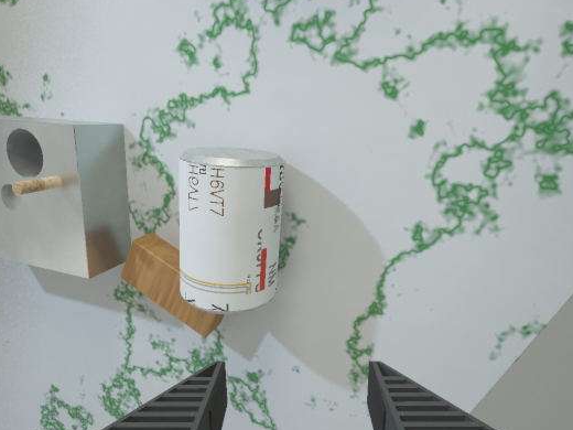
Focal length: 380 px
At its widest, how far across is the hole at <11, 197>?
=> ~2.5 centimeters
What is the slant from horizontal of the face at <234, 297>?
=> ~33°
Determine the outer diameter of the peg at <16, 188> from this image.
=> ~1.0 centimeters
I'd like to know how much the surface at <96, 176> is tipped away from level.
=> ~90°
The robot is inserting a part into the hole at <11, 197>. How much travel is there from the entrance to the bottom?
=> ~0.7 centimeters
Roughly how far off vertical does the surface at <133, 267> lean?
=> ~90°
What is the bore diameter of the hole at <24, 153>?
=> ~4.1 centimeters
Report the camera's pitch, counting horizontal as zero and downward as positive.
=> ~65°
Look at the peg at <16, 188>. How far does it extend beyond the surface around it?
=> ~3.4 centimeters
